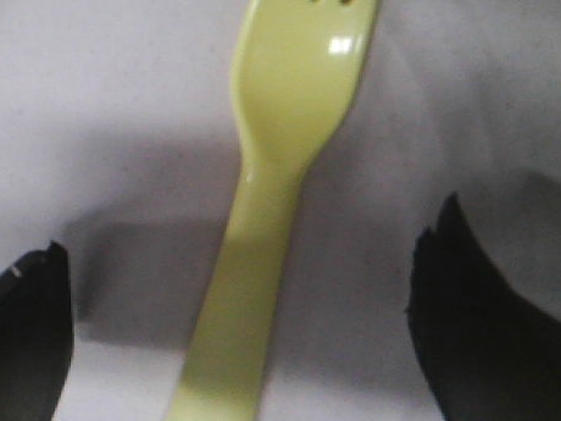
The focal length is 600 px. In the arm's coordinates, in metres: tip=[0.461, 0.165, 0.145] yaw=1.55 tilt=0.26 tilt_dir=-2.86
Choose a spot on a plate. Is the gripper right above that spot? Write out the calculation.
Plate: at (57, 109)
Where the gripper would land: (241, 272)
Gap right in the image ≈ -0.039 m
Gap up in the image ≈ 0.034 m
Image right, in the arm's axes = (cos(yaw), sin(yaw)) = (cos(1.55), sin(1.55)) = (0.021, 1.000)
Image up, in the arm's axes = (-sin(yaw), cos(yaw)) = (-1.000, 0.021)
Move = gap right · image right + gap up · image up = -0.039 · (0.021, 1.000) + 0.034 · (-1.000, 0.021) = (-0.035, -0.038) m
Target = tip + move = (0.461, 0.165) + (-0.035, -0.038) = (0.426, 0.127) m
Length of the move = √((-0.035)² + (-0.038)²) = 0.052 m
Lined up (within 0.02 m)? 0.052 ≥ 0.02, so no
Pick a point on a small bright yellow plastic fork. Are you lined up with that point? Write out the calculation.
Small bright yellow plastic fork: at (304, 37)
Where the gripper would land: (241, 272)
Gap right in the image ≈ 0.014 m
Gap up in the image ≈ 0.048 m
Image right, in the arm's axes = (cos(yaw), sin(yaw)) = (cos(1.55), sin(1.55)) = (0.021, 1.000)
Image up, in the arm's axes = (-sin(yaw), cos(yaw)) = (-1.000, 0.021)
Move = gap right · image right + gap up · image up = 0.014 · (0.021, 1.000) + 0.048 · (-1.000, 0.021) = (-0.048, 0.015) m
Target = tip + move = (0.461, 0.165) + (-0.048, 0.015) = (0.413, 0.180) m
Length of the move = √((-0.048)² + 0.015²) = 0.050 m
Lined up (within 0.02 m)? 0.050 ≥ 0.02, so no
